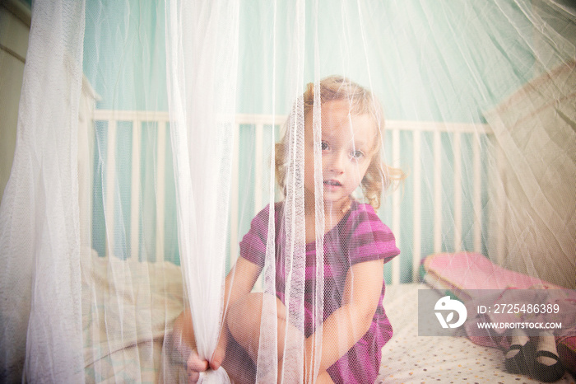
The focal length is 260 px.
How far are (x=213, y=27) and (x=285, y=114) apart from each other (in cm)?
20

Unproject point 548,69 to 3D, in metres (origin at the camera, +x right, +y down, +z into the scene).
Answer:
(0.51, -0.24, 0.52)

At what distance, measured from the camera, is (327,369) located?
48cm

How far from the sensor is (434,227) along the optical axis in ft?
1.72

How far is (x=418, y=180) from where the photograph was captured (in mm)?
542

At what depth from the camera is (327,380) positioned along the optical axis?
47cm

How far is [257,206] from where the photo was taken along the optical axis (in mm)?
521

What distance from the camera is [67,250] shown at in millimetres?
481

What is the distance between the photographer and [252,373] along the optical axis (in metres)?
0.48

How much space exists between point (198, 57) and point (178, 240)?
348 mm

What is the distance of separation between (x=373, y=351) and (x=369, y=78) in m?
0.53

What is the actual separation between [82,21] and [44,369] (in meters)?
0.64

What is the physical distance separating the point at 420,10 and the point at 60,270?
853 millimetres

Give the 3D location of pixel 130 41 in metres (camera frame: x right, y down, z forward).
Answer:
(-0.32, -0.31, 0.54)

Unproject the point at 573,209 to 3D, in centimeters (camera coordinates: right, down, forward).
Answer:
(53, 3, 49)

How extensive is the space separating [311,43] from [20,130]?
1.90 ft

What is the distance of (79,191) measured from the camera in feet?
1.69

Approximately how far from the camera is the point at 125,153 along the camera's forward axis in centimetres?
54
